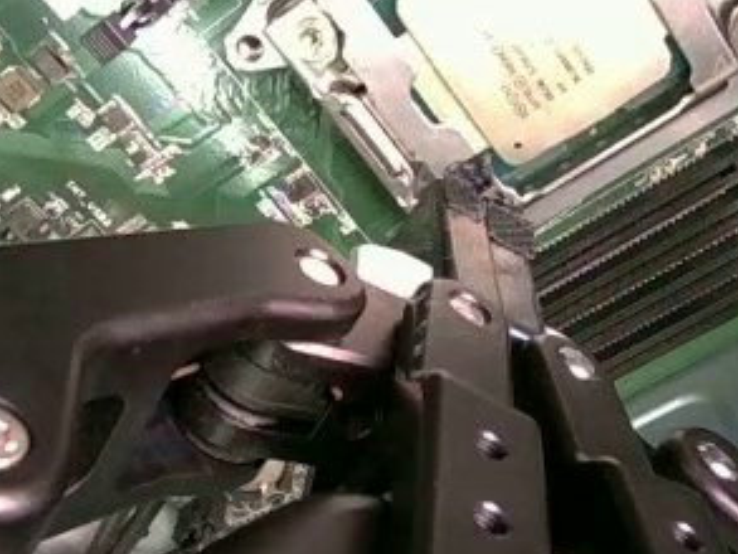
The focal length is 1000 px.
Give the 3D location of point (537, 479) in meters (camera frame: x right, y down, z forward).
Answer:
(0.016, 0.019, 0.092)

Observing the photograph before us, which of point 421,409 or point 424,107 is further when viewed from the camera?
point 424,107

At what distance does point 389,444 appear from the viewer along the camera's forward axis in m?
0.10

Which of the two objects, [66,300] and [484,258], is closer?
[66,300]

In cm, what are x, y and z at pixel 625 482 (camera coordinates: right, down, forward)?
(2.6, 2.1, 9.9)

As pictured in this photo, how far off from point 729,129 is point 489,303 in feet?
0.33

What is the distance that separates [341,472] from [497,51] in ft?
0.34

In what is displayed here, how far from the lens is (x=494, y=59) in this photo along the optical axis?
189 millimetres

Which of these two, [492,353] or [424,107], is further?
[424,107]

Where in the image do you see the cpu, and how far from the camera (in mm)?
(537, 39), 187 mm

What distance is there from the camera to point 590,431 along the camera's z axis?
0.360 ft

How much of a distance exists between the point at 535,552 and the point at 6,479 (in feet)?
0.14

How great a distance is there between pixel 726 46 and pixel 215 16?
98mm

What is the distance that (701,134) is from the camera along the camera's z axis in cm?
20.3

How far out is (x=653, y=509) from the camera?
0.313 feet

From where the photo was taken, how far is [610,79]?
19.0 centimetres

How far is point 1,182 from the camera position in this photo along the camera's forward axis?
21.6cm

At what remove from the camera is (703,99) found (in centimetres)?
19.7
